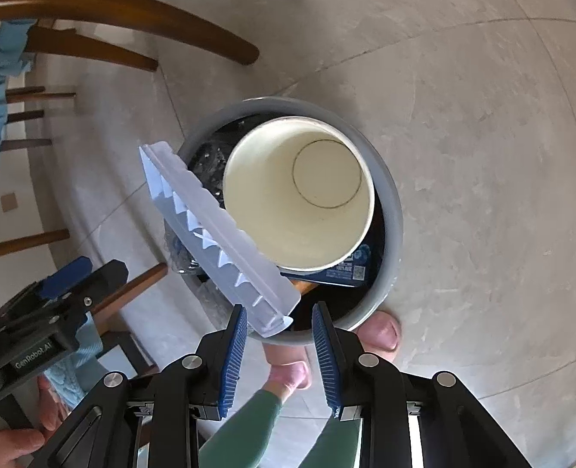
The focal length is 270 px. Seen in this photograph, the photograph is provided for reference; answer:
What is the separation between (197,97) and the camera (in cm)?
53.4

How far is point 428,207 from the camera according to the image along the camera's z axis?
1.418 ft

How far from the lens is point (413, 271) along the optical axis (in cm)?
47.2

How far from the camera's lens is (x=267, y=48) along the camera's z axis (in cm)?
44.9

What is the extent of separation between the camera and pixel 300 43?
16.74 inches

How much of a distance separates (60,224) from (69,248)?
0.141 m

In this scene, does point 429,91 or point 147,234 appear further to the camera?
point 147,234

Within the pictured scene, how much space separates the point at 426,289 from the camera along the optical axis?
18.50 inches

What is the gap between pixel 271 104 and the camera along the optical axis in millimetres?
243

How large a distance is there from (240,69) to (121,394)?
1.922 feet

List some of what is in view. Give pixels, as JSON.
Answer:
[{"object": "freed plastic tray", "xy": [215, 229]}]

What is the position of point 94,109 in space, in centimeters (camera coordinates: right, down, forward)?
(-68.0, -46.0, 68.0)

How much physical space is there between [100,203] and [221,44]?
71.3cm

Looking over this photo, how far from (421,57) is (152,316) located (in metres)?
1.042

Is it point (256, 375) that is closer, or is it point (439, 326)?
point (439, 326)

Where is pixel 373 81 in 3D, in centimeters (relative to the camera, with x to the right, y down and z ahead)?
(15.5, -27.7, 40.4)

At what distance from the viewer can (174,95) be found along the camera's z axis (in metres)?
0.554

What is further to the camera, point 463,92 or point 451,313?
point 451,313
